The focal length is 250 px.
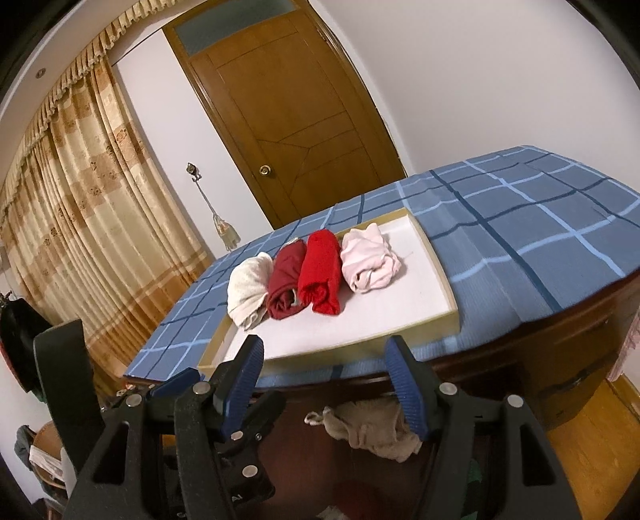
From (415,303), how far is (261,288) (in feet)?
0.701

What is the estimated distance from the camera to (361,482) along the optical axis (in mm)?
227

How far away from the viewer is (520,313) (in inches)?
6.02

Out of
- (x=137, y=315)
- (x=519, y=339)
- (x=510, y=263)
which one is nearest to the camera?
(x=519, y=339)

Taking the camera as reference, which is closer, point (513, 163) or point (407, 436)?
point (407, 436)

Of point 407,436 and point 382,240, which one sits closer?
point 407,436

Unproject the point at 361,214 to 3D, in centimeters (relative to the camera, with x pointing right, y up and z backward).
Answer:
(8.9, 13.9, -54.4)

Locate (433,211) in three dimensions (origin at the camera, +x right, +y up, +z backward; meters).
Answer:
(0.194, 0.112, -0.393)

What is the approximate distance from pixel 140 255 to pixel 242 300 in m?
1.420

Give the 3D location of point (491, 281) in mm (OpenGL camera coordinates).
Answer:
(168, -6, -203)

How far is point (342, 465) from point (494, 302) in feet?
0.907

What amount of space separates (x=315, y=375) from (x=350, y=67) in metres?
1.607

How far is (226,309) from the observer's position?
0.458m

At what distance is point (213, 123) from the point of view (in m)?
1.133

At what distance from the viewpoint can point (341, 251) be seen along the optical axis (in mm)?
353

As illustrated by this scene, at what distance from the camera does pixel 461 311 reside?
203mm

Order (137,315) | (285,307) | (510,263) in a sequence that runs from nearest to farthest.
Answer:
(510,263), (285,307), (137,315)

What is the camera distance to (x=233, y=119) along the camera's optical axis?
1147 millimetres

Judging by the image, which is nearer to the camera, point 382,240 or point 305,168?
point 382,240

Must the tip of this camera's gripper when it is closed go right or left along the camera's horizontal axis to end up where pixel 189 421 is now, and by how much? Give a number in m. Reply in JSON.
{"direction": "left", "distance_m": 0.042}

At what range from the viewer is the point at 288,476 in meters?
0.270

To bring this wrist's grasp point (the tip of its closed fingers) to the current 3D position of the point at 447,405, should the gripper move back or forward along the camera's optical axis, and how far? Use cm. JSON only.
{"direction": "back", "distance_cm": 6.4}

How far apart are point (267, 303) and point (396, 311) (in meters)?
0.172

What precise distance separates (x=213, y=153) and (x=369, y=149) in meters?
0.932

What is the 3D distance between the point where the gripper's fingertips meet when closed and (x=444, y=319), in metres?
0.107

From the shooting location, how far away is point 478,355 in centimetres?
16.4

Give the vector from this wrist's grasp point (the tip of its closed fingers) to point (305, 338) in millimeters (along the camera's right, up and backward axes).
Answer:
(-22, -38, -154)
